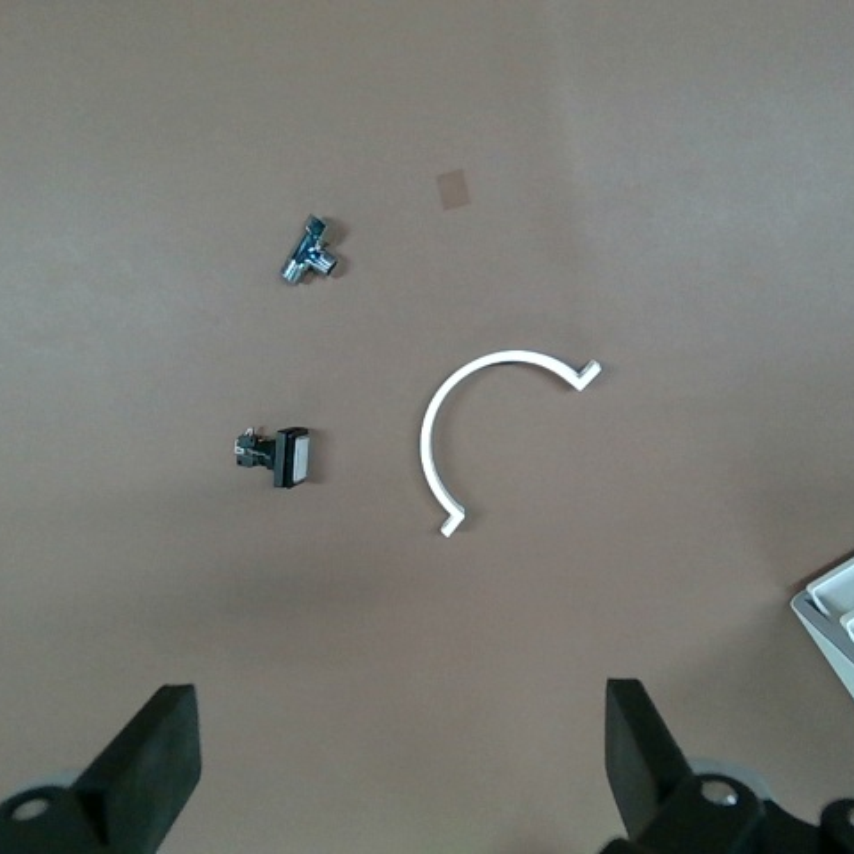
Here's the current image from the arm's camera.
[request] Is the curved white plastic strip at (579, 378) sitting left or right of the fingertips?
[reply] Relative to the end effector, the curved white plastic strip at (579, 378) falls on the right.
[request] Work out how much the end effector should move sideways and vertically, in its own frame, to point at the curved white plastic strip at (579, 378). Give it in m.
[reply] The in-plane displacement from the gripper axis to the curved white plastic strip at (579, 378) amounts to 0.119m right and 0.073m up.
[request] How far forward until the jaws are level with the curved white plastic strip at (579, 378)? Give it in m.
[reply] The forward offset of the curved white plastic strip at (579, 378) from the gripper's fingertips along the gripper's pointing direction is 0.425m.
